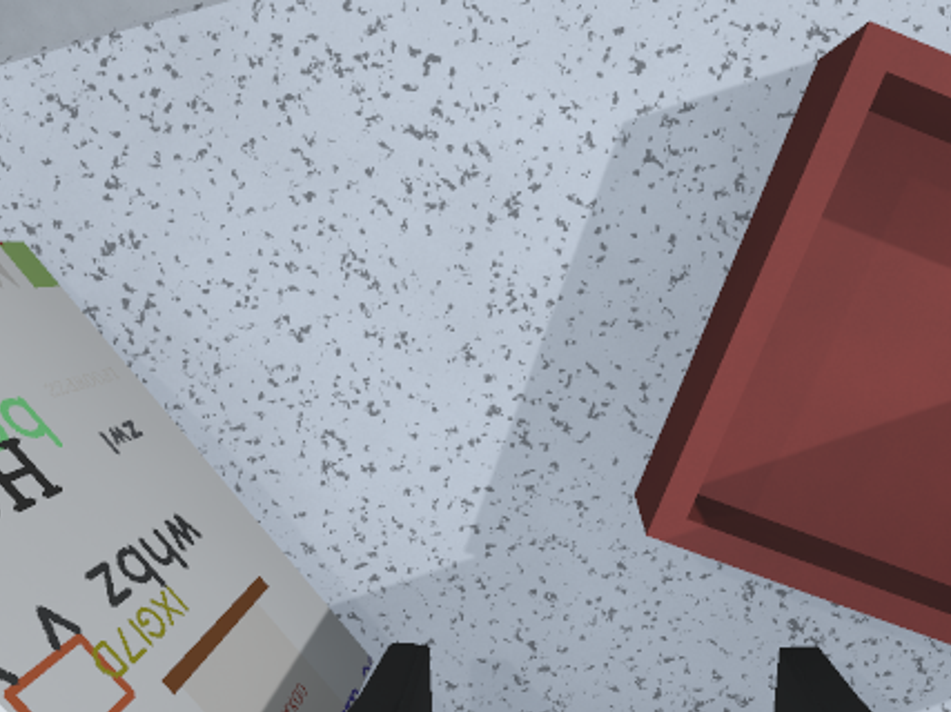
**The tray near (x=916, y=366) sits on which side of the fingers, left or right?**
right

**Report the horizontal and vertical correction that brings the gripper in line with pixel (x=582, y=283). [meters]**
0.005 to the left, 0.091 up

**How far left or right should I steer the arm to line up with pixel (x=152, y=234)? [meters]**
0.108 to the left

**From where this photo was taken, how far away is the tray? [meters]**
0.173

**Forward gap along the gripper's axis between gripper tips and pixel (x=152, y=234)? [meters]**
0.027

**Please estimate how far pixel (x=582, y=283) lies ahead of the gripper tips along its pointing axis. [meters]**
0.026

